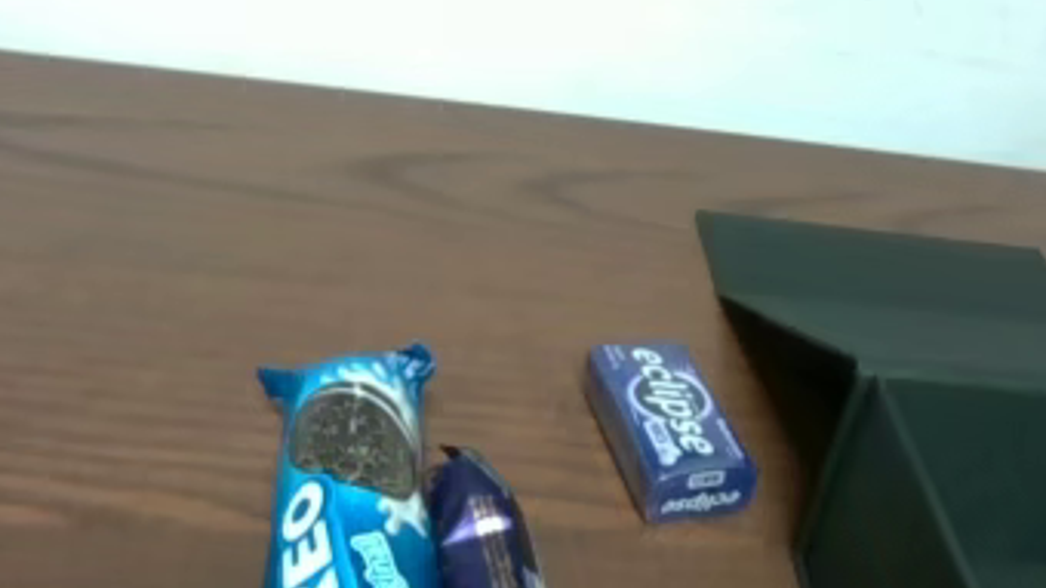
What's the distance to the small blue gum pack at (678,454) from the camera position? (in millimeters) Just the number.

339

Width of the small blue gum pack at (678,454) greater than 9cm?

no

